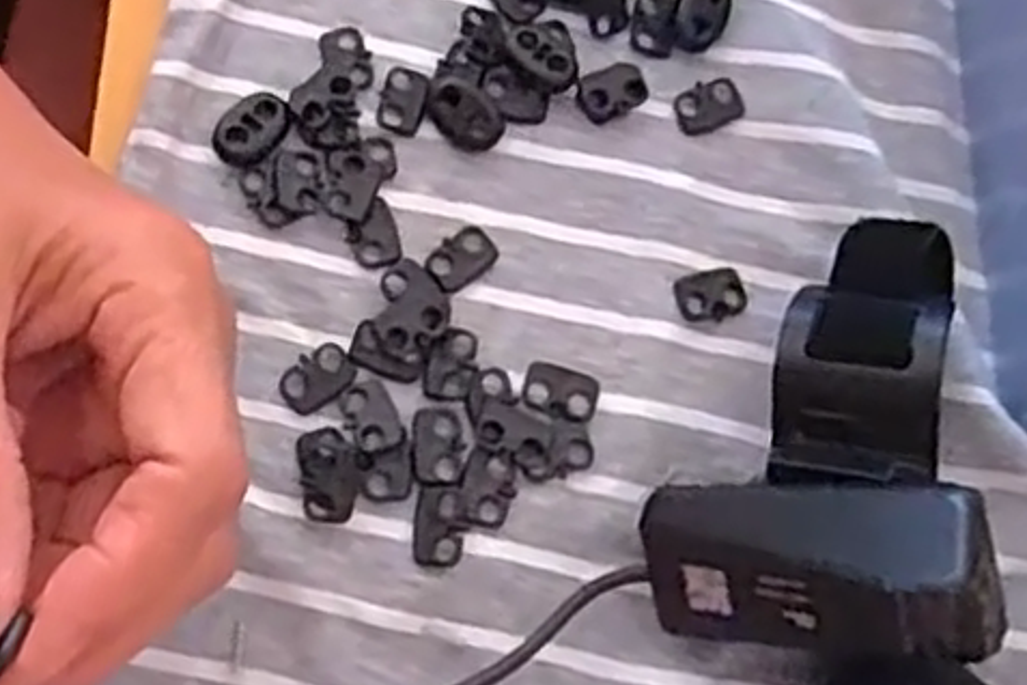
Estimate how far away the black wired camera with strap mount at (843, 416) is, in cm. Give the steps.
Opposite edges: (865, 219), (865, 660)
Real span ≈ 9.7 cm
Span in the image = 660 - 219 = 441 px
Focal length ≈ 1270 px
Distance = focal length × real span / span in the image = 1270 × 9.7 / 441 = 27.9 cm
